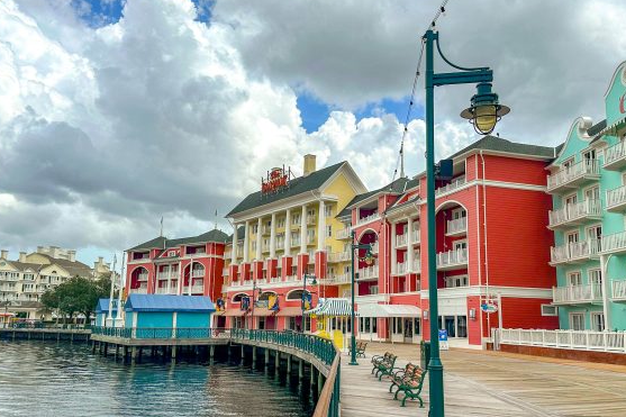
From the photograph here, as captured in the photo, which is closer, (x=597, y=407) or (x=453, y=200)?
(x=597, y=407)

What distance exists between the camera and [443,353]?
106 ft

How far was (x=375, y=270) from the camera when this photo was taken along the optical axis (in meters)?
52.4

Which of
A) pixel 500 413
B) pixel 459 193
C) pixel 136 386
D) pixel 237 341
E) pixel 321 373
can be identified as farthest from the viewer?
pixel 237 341

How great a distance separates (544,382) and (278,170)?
58.9m

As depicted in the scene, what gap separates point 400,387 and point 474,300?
26284 millimetres

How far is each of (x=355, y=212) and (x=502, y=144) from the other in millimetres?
19444

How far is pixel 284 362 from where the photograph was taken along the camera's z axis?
4916cm

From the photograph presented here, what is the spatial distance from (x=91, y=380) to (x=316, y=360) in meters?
16.7

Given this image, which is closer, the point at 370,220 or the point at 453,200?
the point at 453,200

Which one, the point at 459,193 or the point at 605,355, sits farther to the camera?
the point at 459,193

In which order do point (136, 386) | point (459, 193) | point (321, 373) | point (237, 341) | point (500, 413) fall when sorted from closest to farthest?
point (500, 413) < point (321, 373) < point (136, 386) < point (459, 193) < point (237, 341)

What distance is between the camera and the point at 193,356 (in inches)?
2101

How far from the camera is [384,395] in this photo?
14274mm

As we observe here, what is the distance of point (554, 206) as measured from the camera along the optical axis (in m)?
39.5

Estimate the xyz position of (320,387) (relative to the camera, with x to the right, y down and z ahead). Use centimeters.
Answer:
(34, 769, 2460)

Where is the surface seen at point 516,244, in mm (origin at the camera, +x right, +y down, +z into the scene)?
(13830, 2447, 38779)

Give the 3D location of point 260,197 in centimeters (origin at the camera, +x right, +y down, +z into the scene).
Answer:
(-708, -150, 7698)

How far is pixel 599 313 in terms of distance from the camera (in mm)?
34177

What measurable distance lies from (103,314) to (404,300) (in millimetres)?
39736

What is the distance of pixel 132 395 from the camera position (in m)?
29.1

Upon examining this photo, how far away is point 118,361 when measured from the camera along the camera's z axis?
49.3 metres

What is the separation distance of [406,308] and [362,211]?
15.1 metres
